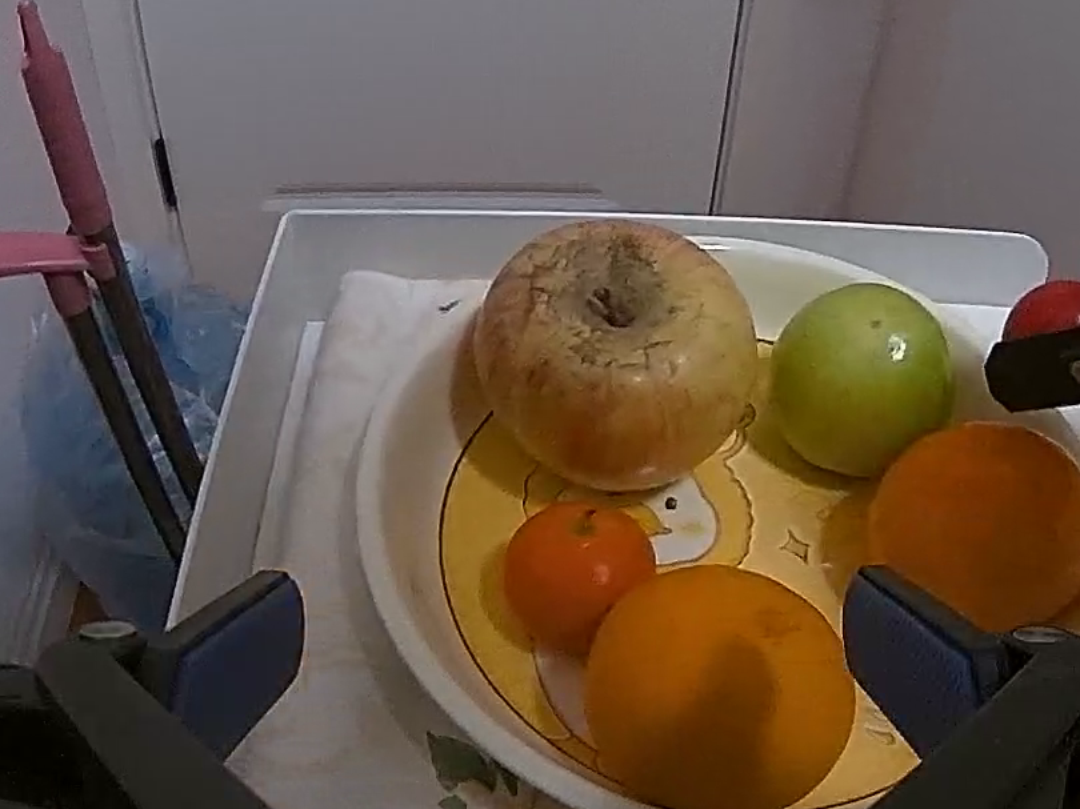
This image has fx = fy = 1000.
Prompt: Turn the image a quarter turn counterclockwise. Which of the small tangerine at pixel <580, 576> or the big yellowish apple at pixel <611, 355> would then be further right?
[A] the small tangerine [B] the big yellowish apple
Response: [A] the small tangerine

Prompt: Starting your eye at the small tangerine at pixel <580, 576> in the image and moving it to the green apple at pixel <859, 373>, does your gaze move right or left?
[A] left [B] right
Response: [B] right

